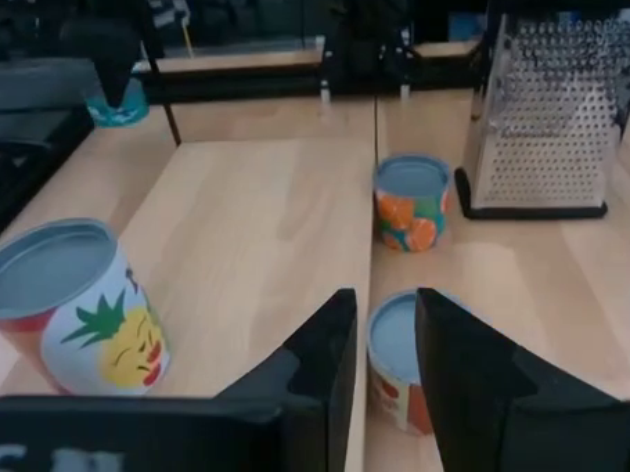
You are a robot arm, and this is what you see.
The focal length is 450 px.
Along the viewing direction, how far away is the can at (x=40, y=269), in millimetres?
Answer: 219 millimetres
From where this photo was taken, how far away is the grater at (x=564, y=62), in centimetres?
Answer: 32.6 centimetres
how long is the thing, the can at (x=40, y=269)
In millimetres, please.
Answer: 102 millimetres
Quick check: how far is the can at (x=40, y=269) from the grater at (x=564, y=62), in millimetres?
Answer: 358 millimetres
